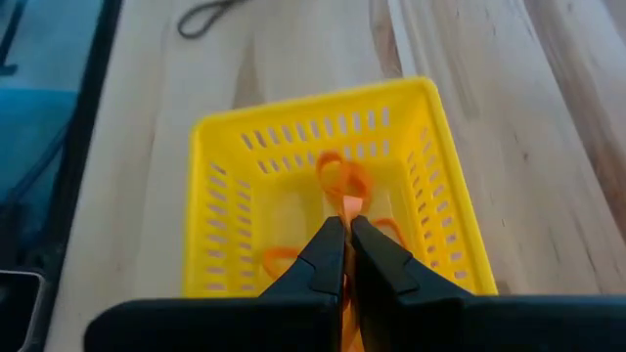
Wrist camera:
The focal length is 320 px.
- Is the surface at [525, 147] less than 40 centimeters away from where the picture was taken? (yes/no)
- Yes
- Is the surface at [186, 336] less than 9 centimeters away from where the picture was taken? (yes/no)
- Yes
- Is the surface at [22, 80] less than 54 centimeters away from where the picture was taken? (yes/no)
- Yes
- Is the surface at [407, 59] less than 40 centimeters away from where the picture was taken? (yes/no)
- Yes
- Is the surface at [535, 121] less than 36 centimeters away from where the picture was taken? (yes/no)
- Yes
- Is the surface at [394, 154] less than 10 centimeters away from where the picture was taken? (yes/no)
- No
